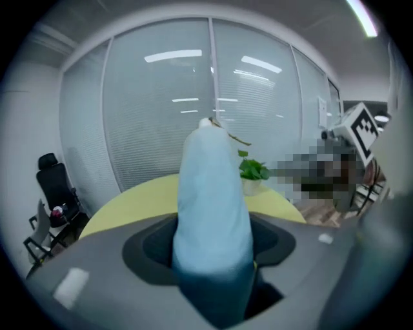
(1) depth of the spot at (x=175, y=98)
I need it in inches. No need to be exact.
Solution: Maybe 27 in.
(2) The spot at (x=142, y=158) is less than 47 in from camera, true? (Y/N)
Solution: Y.
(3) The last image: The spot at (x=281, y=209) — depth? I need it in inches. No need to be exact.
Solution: It's 14 in away.
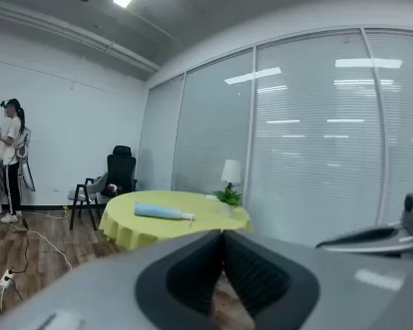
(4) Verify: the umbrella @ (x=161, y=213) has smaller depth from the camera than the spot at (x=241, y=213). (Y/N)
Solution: Y.
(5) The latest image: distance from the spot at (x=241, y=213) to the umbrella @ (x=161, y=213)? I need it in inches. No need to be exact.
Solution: ~22 in
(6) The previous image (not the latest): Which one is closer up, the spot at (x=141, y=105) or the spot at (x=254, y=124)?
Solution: The spot at (x=141, y=105) sits closer.
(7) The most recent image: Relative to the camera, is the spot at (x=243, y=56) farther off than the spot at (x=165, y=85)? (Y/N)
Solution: N.
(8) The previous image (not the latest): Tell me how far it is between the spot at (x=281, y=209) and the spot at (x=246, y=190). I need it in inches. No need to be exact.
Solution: 7 in
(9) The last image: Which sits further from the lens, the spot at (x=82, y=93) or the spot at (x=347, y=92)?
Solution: That would be the spot at (x=82, y=93).
